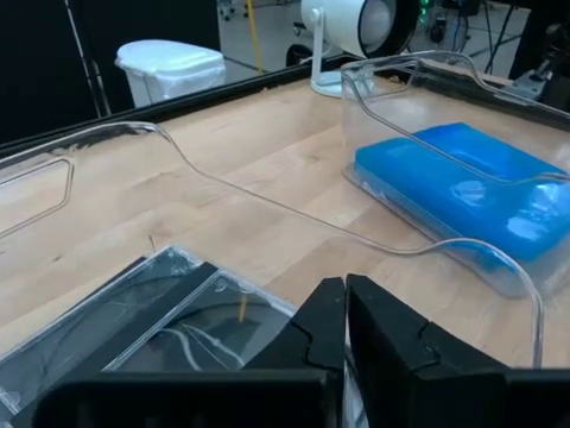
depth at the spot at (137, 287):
256 mm
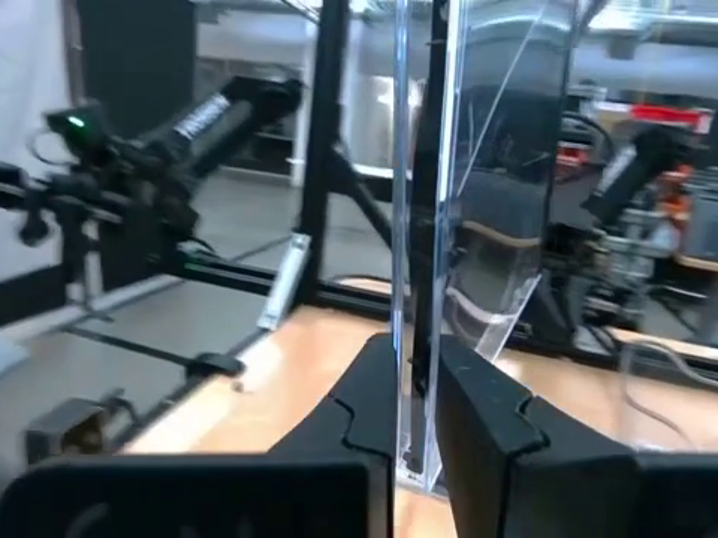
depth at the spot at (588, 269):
564 mm
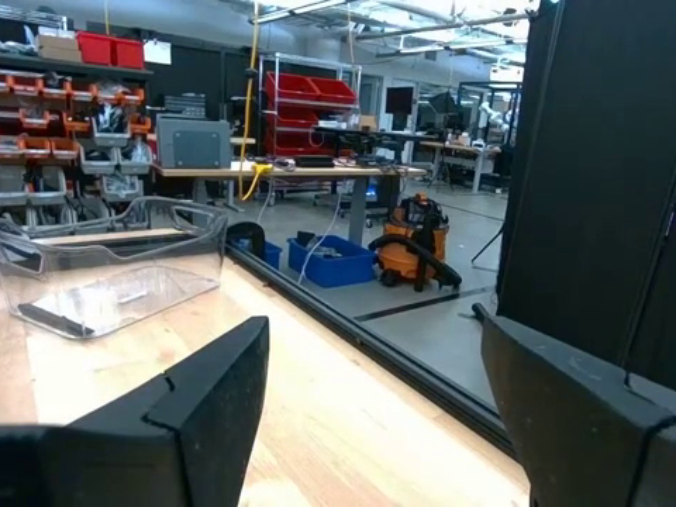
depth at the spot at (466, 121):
4977 mm
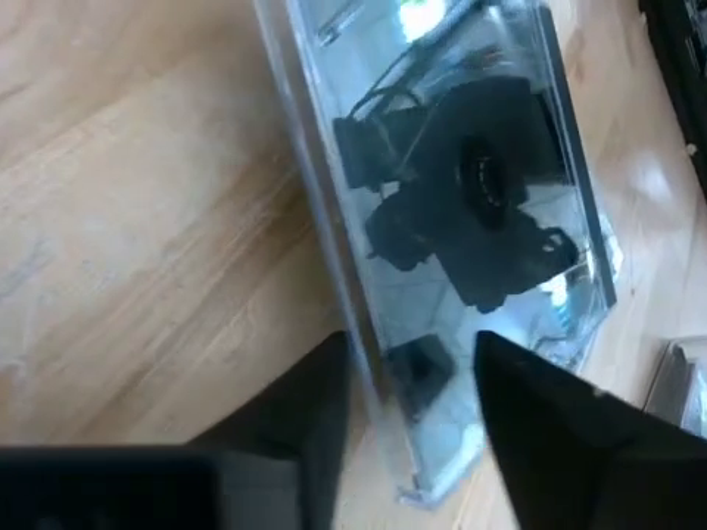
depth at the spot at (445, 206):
121 mm
